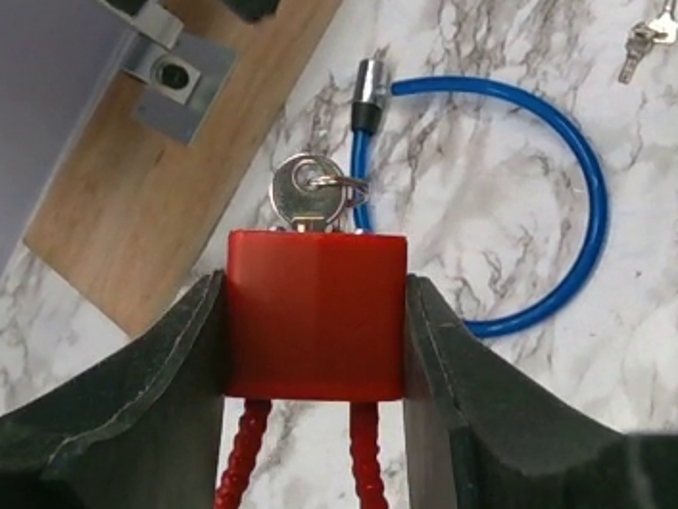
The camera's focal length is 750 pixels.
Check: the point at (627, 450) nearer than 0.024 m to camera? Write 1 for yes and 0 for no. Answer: 0
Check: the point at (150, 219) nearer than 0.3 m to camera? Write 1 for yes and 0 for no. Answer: 0
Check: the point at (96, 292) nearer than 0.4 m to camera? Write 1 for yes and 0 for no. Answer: 0
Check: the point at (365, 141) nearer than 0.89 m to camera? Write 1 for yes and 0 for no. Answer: 1
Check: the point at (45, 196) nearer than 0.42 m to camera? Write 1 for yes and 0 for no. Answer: 0
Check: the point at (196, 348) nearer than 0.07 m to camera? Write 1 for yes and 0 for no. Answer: 0
